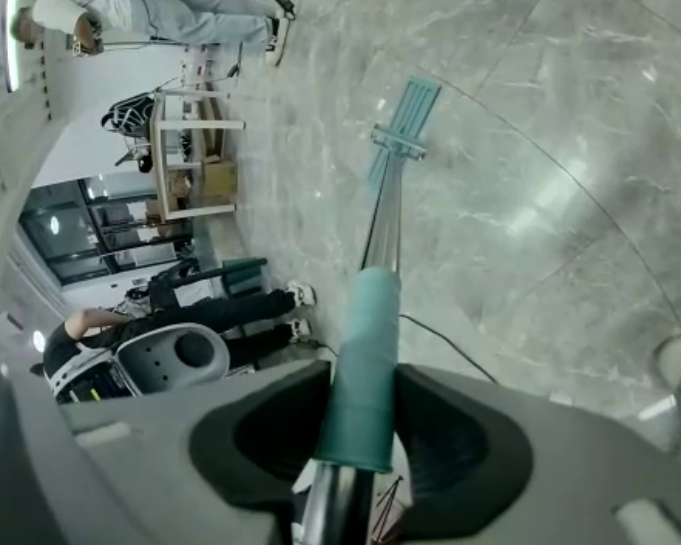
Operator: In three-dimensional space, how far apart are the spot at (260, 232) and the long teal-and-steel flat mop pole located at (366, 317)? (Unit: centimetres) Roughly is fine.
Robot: 179
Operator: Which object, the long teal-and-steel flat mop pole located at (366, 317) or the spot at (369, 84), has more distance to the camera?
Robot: spot at (369, 84)
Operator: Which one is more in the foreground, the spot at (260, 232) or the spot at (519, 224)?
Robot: spot at (519, 224)
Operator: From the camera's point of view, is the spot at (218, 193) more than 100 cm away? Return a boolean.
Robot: True
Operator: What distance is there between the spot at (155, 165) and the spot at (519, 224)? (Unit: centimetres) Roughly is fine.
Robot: 225
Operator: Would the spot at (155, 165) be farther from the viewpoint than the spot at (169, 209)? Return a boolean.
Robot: False
